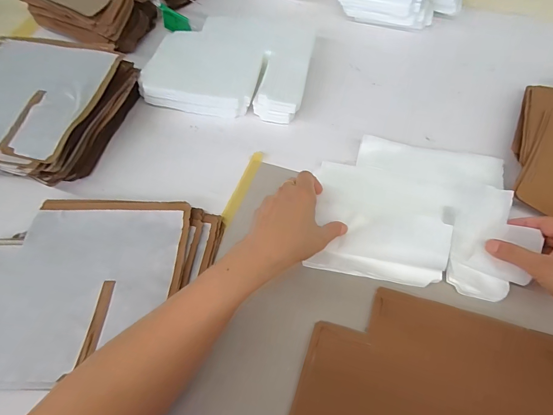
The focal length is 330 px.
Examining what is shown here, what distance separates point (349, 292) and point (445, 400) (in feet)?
0.431

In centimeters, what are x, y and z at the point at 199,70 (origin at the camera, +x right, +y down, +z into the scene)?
(-11.3, -20.6, 50.6)

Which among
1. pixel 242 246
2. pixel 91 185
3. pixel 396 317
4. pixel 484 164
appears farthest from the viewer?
pixel 91 185

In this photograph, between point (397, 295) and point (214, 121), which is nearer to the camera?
point (397, 295)

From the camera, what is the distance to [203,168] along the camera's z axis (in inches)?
18.24

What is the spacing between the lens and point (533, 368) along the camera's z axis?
0.287 meters

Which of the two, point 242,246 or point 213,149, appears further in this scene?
point 213,149

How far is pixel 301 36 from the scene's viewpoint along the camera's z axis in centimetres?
54.0

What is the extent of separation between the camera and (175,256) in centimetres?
38.1

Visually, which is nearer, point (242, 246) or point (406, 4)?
point (242, 246)

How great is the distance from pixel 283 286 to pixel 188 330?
0.125 meters

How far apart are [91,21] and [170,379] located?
1.814ft

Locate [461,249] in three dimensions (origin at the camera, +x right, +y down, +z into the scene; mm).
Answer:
(201, 45, 332)

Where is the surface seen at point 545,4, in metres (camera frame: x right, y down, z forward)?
(0.475, -0.358, 0.532)

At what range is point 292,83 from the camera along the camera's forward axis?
475 mm

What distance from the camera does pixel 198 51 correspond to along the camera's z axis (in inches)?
20.43

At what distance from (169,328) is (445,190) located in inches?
13.19

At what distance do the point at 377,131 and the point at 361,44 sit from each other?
174 millimetres

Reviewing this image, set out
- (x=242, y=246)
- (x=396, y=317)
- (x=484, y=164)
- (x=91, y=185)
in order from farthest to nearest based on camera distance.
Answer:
(x=91, y=185) → (x=484, y=164) → (x=396, y=317) → (x=242, y=246)

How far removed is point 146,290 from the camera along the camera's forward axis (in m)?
0.366

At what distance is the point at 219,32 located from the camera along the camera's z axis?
545 mm

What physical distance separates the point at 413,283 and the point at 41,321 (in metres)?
0.394

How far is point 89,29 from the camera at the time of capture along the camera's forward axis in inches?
21.92
